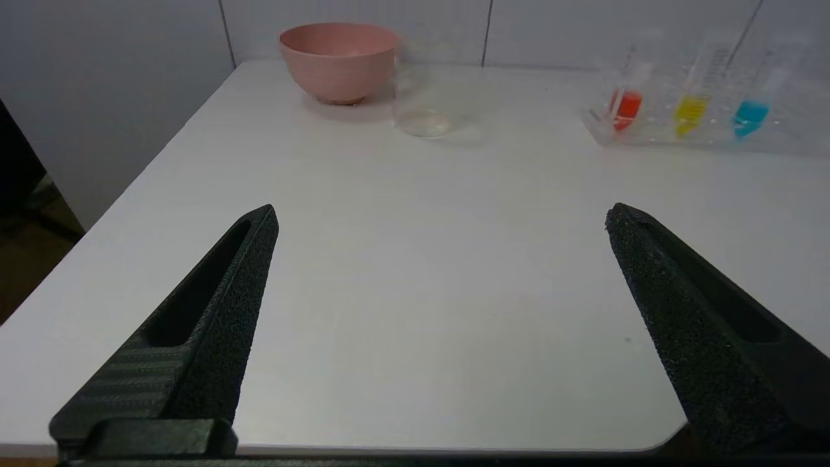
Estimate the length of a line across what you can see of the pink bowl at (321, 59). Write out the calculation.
Physical size: about 12.8 cm
Edge pixels: (286, 63), (393, 63)
Size in the image = 393 - 286 = 107 px
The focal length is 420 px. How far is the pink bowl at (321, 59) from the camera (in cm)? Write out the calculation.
Distance = focal length * physical size / size in the image = 420 * 12.8 / 107 = 50.2 cm
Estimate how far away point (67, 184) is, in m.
0.838
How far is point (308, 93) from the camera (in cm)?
56.1
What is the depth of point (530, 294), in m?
0.313
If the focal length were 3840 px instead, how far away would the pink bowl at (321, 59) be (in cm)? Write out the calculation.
Distance = focal length * physical size / size in the image = 3840 * 12.8 / 107 = 459.4 cm
